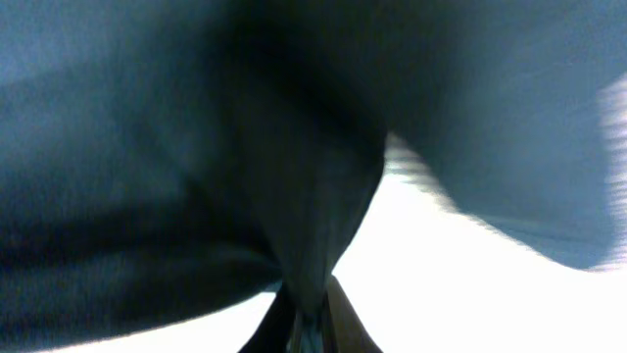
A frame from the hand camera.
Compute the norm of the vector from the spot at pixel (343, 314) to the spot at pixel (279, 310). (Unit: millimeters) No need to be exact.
14 mm

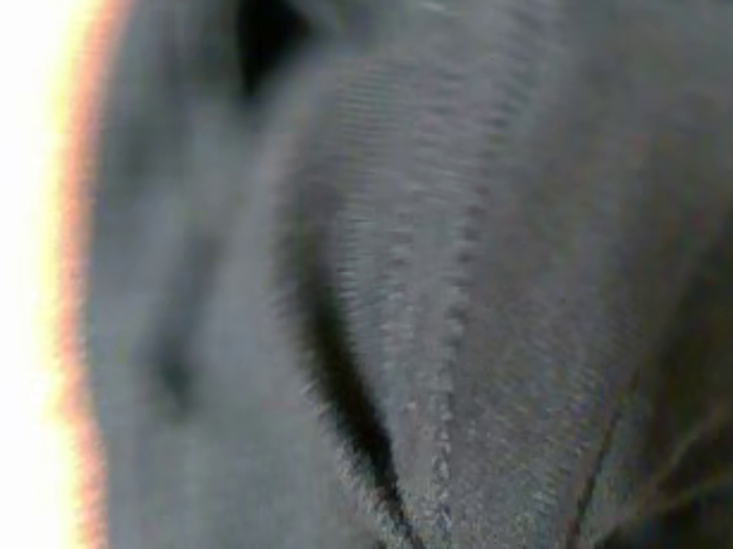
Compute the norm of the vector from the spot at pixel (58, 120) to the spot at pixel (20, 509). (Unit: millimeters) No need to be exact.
139 mm

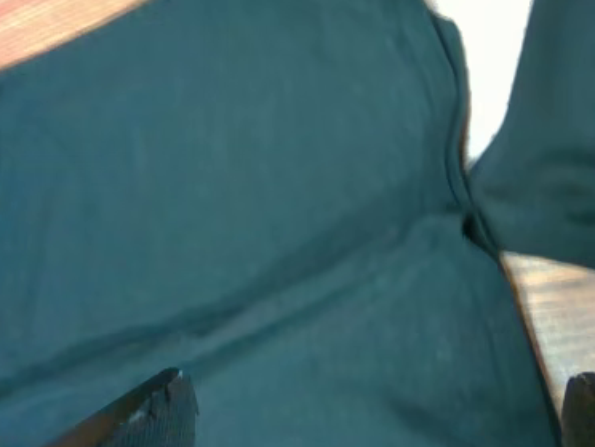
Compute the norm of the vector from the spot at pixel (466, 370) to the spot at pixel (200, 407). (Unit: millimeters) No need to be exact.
164 mm

